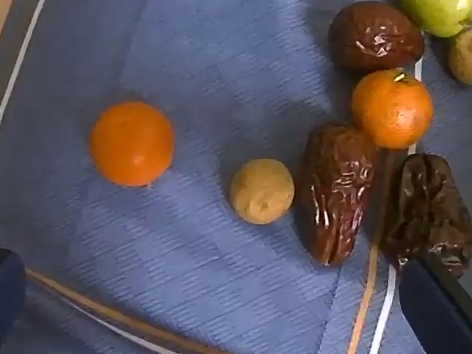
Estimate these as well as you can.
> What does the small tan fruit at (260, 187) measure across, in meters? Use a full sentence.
For the small tan fruit at (260, 187), the width is 0.027 meters.
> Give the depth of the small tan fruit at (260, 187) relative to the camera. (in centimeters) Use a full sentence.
Along the camera's viewing axis, the small tan fruit at (260, 187) is 17.4 centimeters out.
